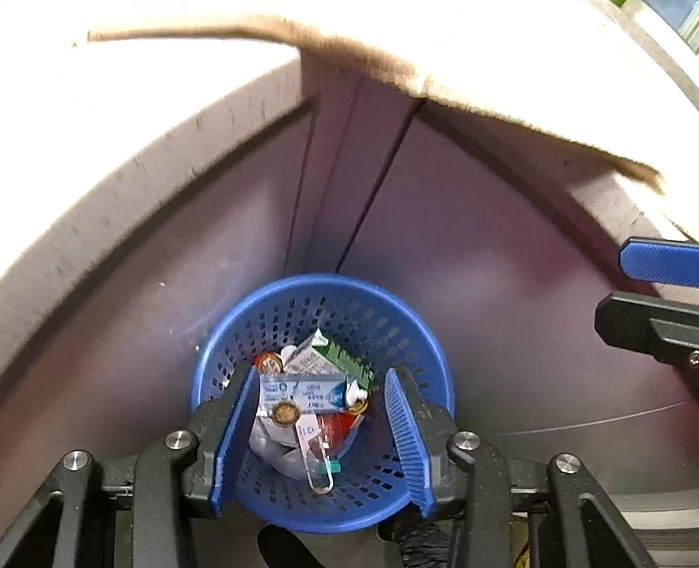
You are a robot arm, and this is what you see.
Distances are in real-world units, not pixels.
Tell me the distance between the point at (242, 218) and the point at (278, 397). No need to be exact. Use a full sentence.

A straight line from the point at (242, 218) to the point at (278, 397) would be 12 inches long.

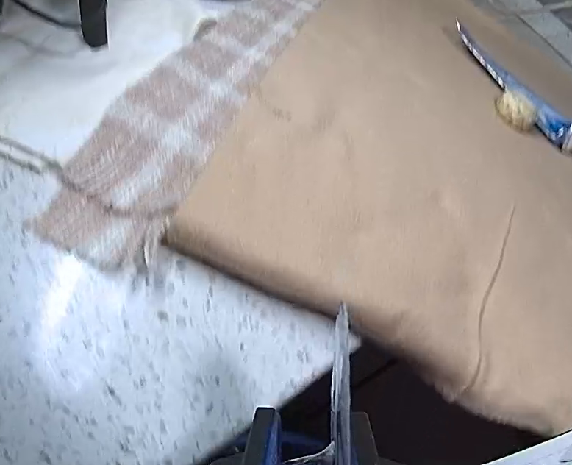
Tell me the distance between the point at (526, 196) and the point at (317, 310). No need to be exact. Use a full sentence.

A straight line from the point at (526, 196) to the point at (317, 310) would be 7 inches long.

